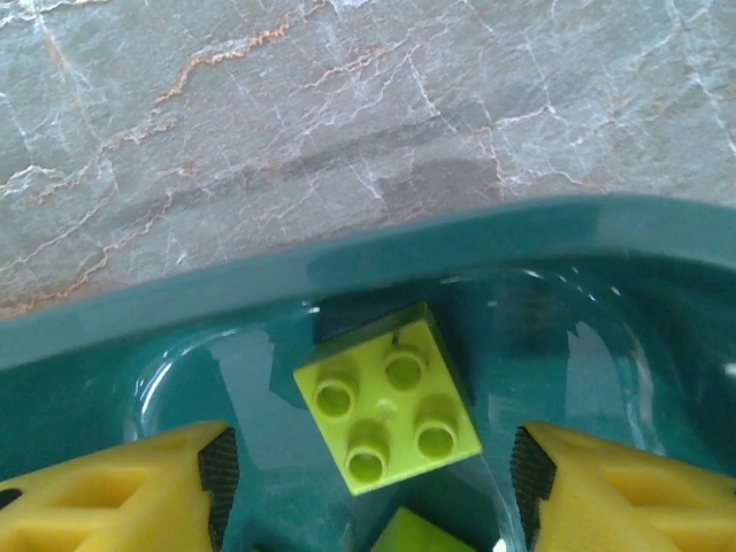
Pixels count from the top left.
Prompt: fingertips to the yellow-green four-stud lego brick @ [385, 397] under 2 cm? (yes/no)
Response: Yes

